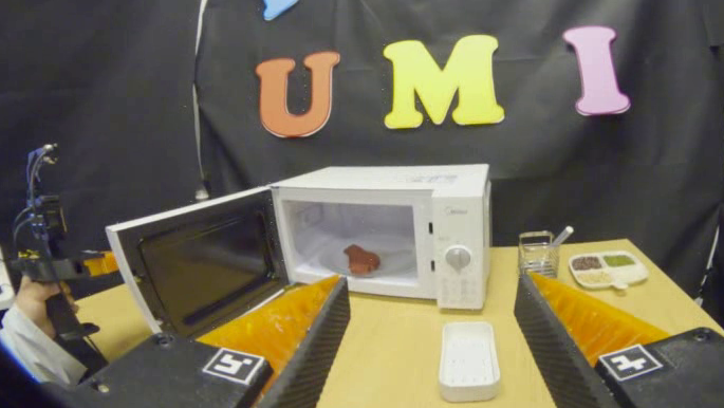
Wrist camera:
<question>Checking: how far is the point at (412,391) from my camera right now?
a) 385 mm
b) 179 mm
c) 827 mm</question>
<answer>a</answer>
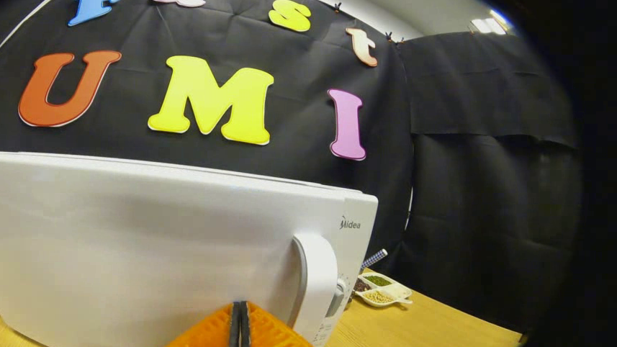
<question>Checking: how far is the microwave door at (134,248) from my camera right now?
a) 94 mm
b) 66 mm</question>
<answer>a</answer>
